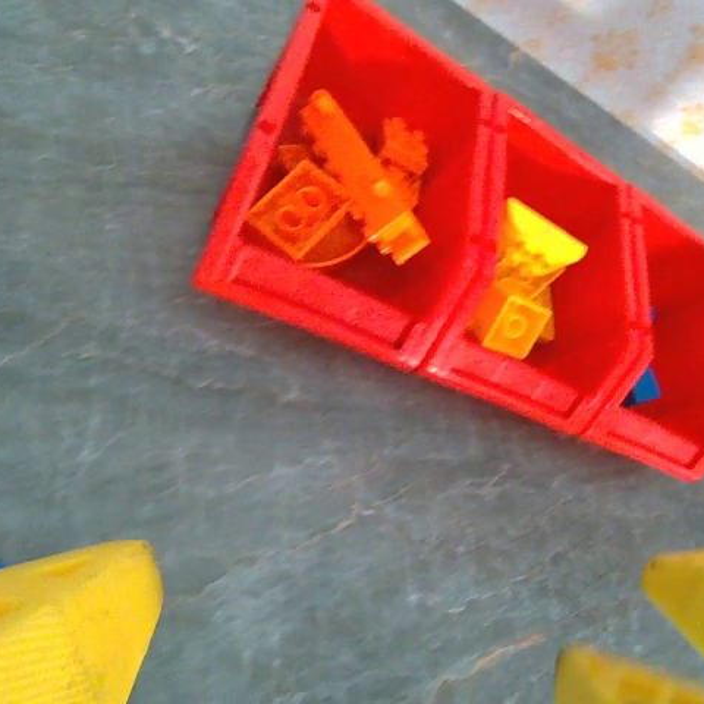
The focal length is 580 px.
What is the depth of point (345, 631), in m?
0.27
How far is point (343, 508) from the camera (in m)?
0.29
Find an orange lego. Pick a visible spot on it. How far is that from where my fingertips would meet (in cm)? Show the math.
Where the fingertips would meet: pixel (437, 566), depth ≈ 9.4 cm
Orange lego: pixel (393, 228), depth ≈ 28.5 cm
Forward = object depth − fingertip depth = 28.5 − 9.4 = 19.1 cm
Right of the fingertips ≈ -1.9 cm
Down from the fingertips ≈ -9.7 cm
Distance = √(forward² + right² + down²) = √(19.1² + (-1.9)² + (-9.7)²) = 21.5 cm
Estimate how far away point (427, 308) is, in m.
0.30
